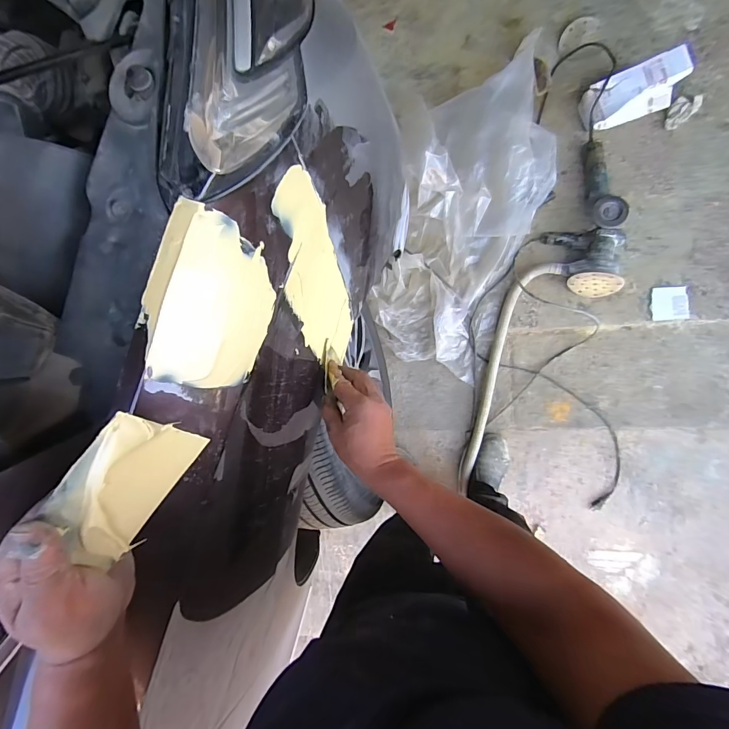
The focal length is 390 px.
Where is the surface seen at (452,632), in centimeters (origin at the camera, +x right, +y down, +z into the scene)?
(8.1, 24.5, 35.2)

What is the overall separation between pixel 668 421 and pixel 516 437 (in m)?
0.44

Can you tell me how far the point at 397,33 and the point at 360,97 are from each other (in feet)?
3.87

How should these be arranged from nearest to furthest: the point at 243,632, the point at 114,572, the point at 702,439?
1. the point at 114,572
2. the point at 243,632
3. the point at 702,439

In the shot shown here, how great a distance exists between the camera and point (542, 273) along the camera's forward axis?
1.21 metres

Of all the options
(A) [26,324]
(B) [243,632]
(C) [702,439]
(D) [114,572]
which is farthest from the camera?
(C) [702,439]

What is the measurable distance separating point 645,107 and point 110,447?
1624 millimetres

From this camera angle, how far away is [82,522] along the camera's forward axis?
270 millimetres

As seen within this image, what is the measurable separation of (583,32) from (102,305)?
1695 millimetres

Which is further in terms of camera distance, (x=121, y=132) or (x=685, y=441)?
(x=685, y=441)

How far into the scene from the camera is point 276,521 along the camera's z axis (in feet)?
1.77

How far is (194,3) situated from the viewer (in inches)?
14.54

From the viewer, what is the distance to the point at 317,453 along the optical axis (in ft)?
2.32

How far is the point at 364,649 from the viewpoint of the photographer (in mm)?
325

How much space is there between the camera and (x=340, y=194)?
52.7 centimetres

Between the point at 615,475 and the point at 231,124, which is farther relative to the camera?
the point at 615,475

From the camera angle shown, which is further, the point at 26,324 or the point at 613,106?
the point at 613,106

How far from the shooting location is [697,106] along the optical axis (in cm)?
118.1

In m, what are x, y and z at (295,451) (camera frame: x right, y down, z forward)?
(-0.097, 0.122, 0.540)

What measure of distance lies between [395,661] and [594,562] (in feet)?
4.34

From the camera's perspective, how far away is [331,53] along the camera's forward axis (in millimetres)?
514

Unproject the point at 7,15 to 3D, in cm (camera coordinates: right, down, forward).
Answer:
(-67.5, -66.0, 73.0)

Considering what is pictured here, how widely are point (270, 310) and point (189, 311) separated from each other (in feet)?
0.29
